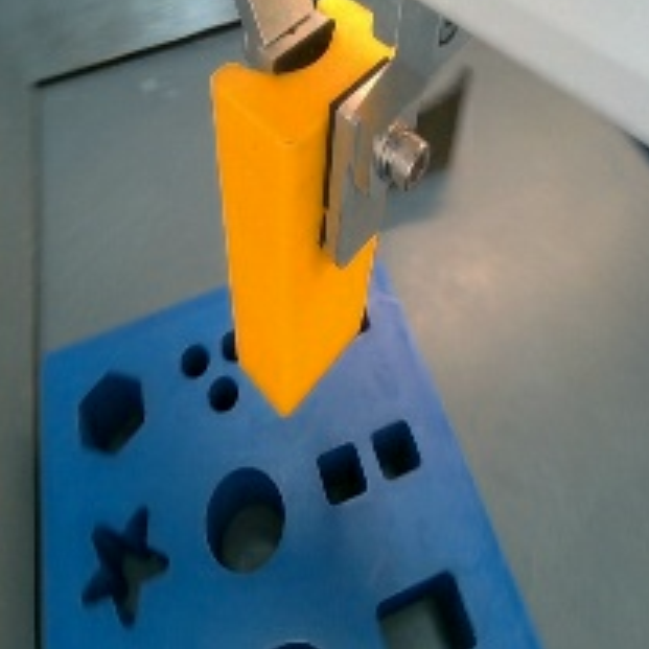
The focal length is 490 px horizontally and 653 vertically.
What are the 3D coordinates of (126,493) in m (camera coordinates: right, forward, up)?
(-0.110, 0.268, -0.071)

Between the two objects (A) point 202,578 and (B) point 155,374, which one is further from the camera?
(B) point 155,374

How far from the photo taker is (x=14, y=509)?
0.300 meters

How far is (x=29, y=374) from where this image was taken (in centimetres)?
34.8

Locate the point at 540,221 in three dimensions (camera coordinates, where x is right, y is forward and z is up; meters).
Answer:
(0.179, 0.418, 0.065)

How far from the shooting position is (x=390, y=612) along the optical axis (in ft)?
0.916

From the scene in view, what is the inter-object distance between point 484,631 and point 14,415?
30.9 cm

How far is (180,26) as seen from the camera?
518mm

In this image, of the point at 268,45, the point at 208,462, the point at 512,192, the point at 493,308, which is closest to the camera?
the point at 268,45

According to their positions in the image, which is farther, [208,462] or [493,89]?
[493,89]

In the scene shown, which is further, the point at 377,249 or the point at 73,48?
the point at 73,48

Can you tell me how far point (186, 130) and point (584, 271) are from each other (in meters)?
0.362

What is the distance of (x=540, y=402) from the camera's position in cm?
34.9

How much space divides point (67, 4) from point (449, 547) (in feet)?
1.722

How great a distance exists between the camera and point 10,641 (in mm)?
269

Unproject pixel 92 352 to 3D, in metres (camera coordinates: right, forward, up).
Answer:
(-0.149, 0.305, -0.014)

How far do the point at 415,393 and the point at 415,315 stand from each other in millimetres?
91

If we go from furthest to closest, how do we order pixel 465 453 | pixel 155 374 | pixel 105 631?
pixel 465 453
pixel 155 374
pixel 105 631

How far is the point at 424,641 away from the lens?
28.5 cm

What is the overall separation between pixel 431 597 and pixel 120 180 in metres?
0.362

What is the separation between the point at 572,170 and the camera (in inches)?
17.42

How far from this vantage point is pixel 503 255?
0.403 metres

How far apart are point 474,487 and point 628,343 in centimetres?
17.8
